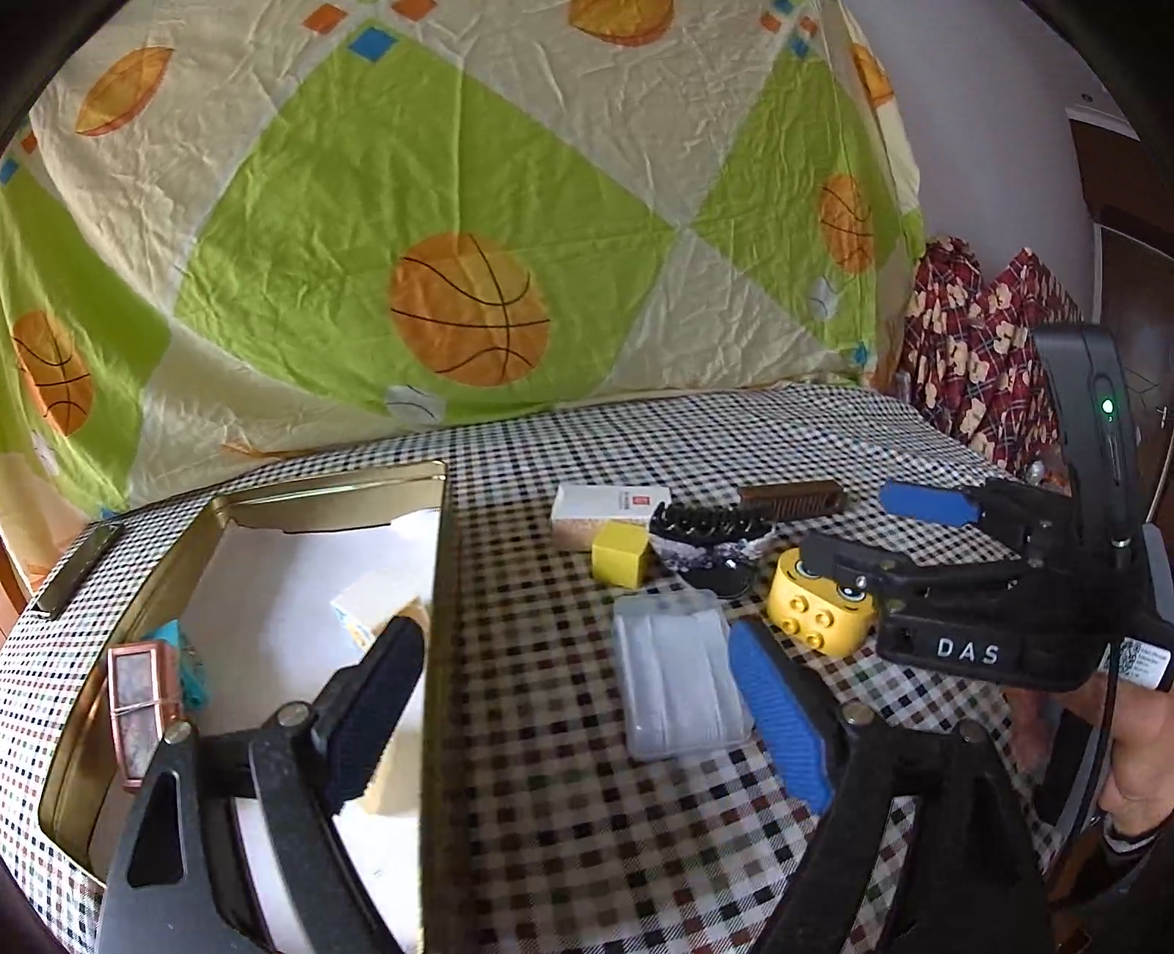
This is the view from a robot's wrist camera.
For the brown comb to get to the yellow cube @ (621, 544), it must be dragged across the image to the left.
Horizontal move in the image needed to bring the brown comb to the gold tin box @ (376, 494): left.
